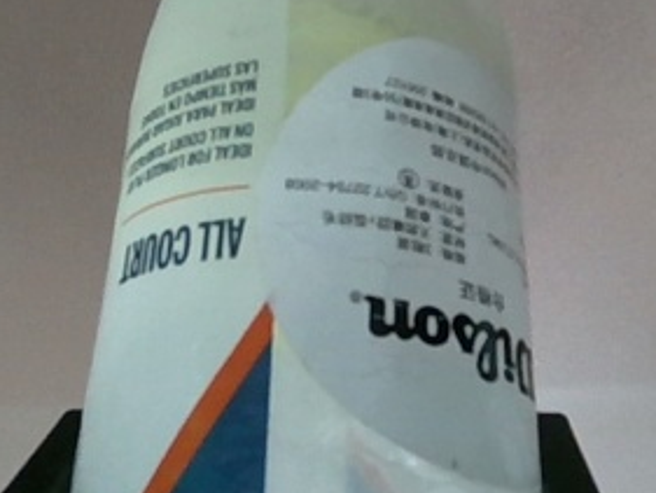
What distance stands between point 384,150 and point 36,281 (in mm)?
294

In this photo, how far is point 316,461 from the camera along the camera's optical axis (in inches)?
4.25

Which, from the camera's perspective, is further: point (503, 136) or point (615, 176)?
point (615, 176)

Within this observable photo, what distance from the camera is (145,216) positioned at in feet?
0.434

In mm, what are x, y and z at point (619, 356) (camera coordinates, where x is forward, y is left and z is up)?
(436, -140, -52)

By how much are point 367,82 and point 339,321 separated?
38 mm

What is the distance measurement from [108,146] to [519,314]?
0.723ft

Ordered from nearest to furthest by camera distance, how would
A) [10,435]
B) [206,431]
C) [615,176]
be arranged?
[206,431]
[615,176]
[10,435]

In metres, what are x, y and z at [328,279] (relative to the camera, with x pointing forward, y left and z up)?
(0.117, 0.000, -0.004)

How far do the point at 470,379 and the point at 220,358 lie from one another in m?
0.032

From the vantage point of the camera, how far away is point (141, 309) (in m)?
0.125

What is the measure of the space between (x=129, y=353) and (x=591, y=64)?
0.211 m

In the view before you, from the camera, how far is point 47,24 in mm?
278

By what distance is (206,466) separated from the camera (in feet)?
0.361

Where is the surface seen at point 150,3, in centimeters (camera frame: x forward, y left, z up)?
(27.1, 5.4, 7.4)

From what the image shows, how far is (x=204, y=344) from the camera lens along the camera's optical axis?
0.116 meters

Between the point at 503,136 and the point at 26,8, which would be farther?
the point at 26,8

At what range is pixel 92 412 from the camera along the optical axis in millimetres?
130

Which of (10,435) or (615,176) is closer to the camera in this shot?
(615,176)

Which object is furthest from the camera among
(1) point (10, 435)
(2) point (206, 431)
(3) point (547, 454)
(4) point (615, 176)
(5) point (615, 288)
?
(1) point (10, 435)

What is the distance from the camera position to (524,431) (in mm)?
126

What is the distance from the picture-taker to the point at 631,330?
0.416 metres

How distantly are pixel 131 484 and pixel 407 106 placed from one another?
2.48 inches
